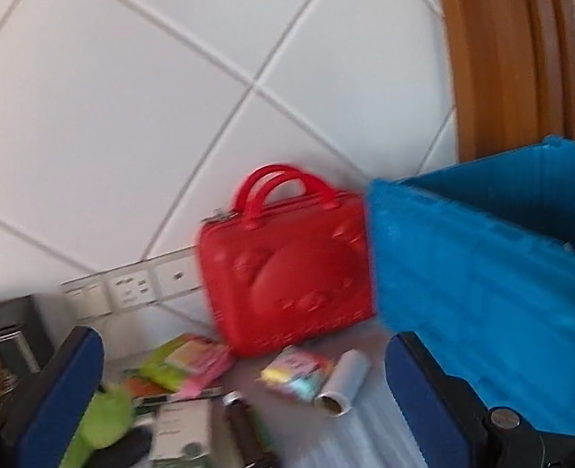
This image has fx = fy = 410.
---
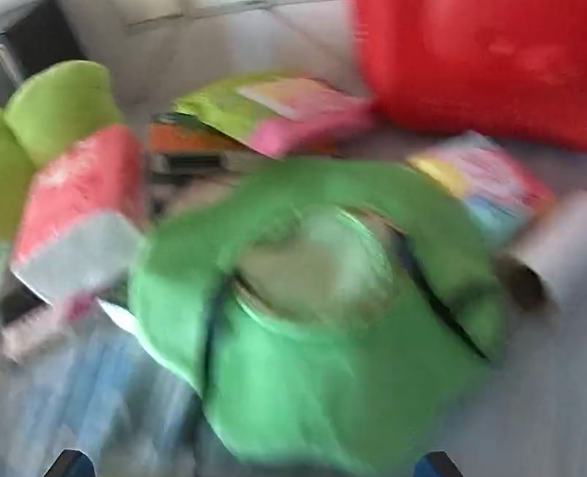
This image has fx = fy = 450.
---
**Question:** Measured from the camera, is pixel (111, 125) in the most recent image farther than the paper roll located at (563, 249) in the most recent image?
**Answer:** Yep

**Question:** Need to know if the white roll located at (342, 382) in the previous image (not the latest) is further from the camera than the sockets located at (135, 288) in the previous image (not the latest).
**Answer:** Nope

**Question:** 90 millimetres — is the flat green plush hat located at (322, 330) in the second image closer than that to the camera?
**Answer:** Nope

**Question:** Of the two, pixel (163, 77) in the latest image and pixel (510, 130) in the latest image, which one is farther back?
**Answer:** Pixel (163, 77) in the latest image

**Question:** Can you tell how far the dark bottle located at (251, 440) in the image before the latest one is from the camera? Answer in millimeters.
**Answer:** 461 millimetres

